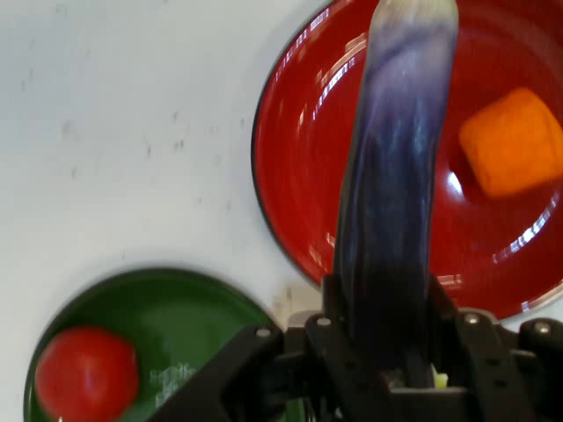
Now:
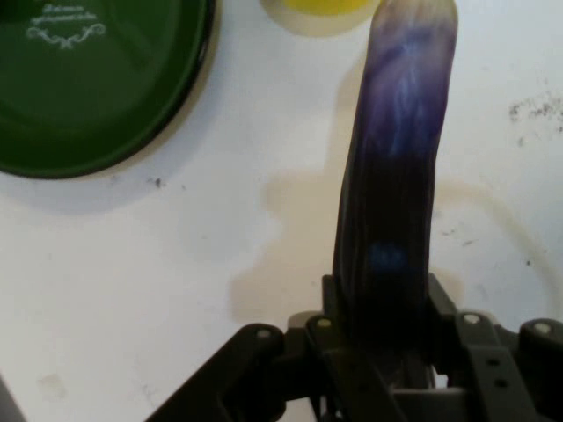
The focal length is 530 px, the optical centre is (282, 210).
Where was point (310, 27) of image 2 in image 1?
out of view
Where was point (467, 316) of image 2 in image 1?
on the gripper
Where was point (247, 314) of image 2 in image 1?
out of view
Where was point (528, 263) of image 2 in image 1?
out of view
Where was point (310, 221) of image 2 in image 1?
out of view
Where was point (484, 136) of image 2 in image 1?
out of view
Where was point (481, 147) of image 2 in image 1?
out of view
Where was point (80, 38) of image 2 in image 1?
out of view
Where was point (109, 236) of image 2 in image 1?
out of view
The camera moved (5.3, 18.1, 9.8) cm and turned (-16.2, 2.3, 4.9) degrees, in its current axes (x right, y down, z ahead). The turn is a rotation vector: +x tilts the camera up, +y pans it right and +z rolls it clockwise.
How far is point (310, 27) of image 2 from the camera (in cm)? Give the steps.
In image 1: out of view, so can't triangulate
Depth ≈ 31.6 cm
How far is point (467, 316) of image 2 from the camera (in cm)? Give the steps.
In image 1: it moves with the camera, so can't triangulate
Depth ≈ 14.1 cm
